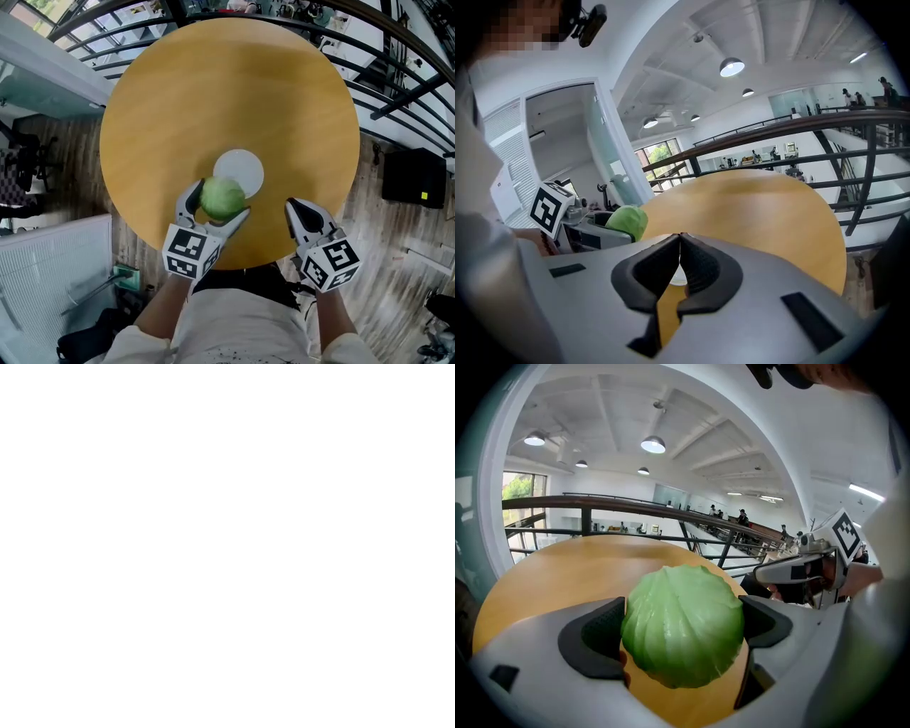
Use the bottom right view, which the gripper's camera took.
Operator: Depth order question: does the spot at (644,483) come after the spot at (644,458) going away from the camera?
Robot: Yes
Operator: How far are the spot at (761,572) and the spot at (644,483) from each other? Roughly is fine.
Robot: 6.7 metres
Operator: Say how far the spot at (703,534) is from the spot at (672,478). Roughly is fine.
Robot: 3.7 metres
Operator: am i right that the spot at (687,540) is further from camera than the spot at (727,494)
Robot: No
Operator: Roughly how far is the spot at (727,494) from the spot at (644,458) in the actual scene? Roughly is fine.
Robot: 6.0 metres
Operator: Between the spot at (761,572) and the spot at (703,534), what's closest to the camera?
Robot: The spot at (761,572)
